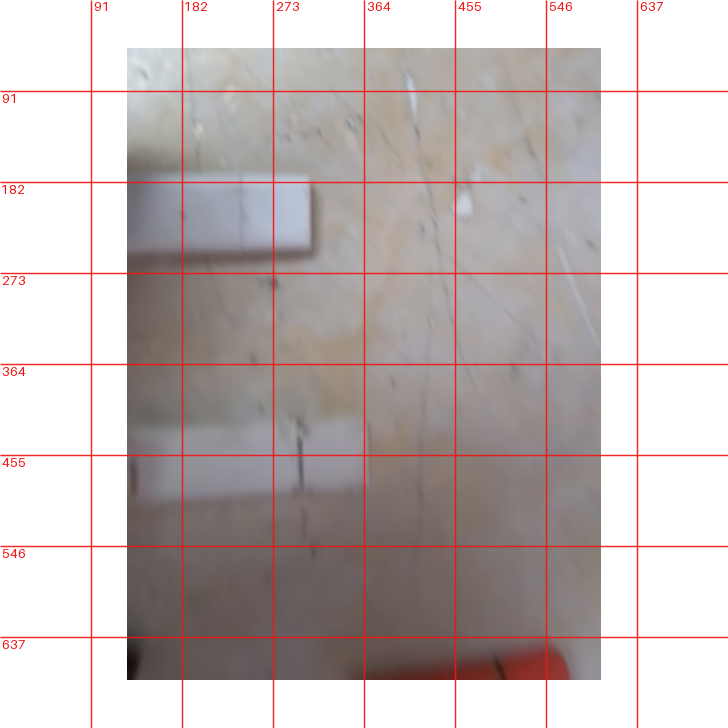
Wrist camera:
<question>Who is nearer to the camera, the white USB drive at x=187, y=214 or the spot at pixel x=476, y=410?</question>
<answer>The white USB drive at x=187, y=214</answer>
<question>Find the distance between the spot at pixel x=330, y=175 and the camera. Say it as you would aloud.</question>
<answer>Five inches</answer>
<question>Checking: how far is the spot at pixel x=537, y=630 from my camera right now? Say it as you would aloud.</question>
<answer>Six inches</answer>
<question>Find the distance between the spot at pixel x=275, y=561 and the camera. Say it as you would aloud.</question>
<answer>Six inches</answer>
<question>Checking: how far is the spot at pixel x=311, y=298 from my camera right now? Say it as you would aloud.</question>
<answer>Five inches</answer>
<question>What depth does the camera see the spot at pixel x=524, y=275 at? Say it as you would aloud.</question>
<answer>Five inches</answer>
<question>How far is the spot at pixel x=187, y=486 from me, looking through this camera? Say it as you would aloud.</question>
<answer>Five inches</answer>
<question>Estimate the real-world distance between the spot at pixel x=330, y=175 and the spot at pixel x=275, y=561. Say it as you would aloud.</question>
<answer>Four inches</answer>
